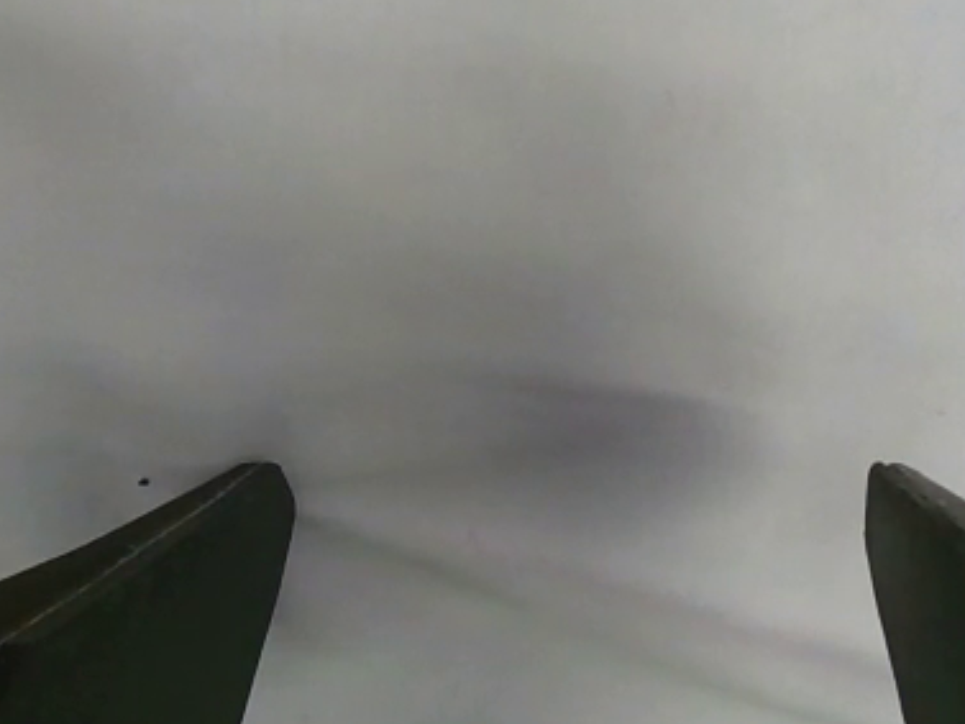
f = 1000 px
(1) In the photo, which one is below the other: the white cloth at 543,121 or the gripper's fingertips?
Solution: The gripper's fingertips.
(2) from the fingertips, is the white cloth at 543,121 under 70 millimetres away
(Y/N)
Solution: Y.
